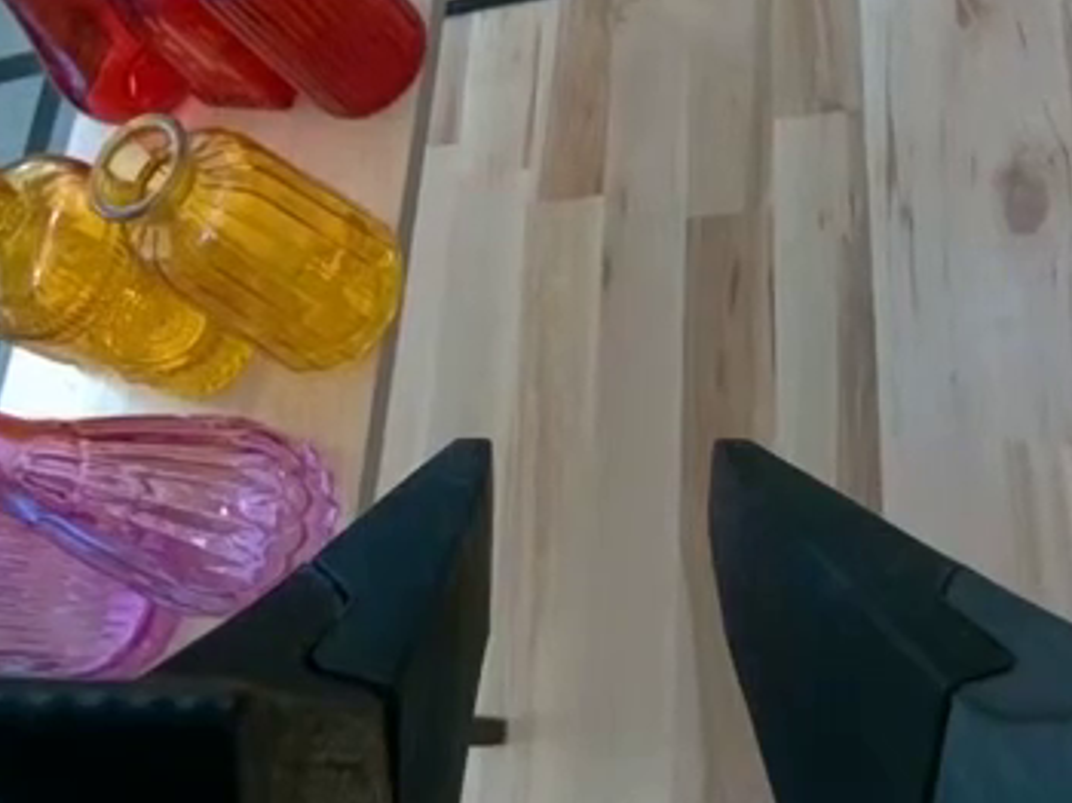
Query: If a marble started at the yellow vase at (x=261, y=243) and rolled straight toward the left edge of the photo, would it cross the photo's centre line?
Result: no
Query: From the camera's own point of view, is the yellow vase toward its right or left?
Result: left
